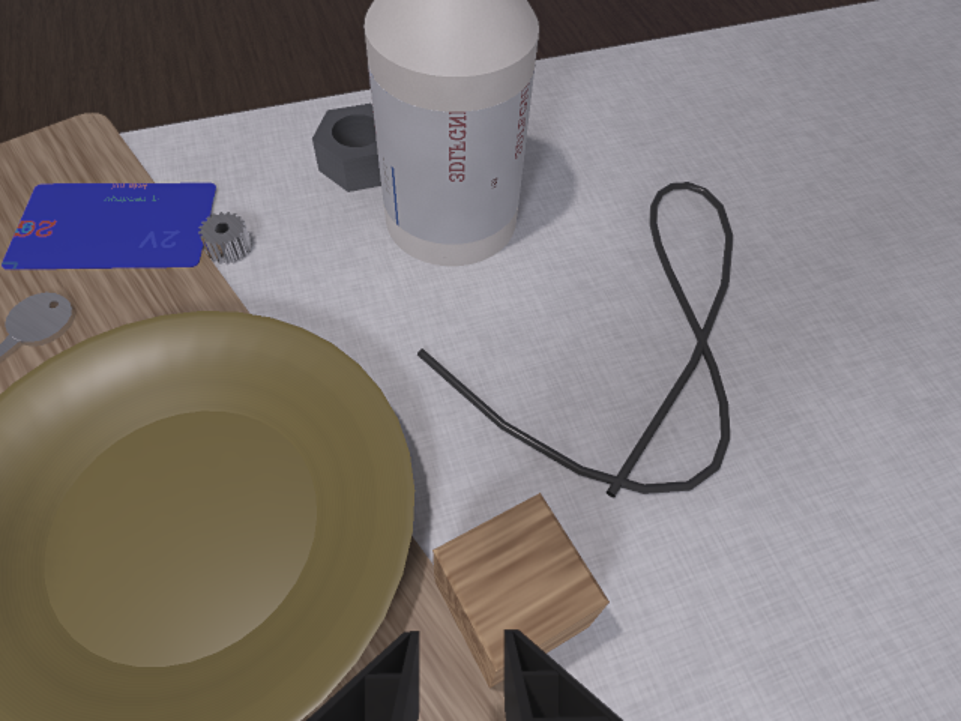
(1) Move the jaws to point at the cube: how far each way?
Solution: right by 16 mm / up by 1 mm
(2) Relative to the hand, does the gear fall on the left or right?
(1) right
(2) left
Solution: 2
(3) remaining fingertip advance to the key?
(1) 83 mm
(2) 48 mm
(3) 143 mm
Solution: 3
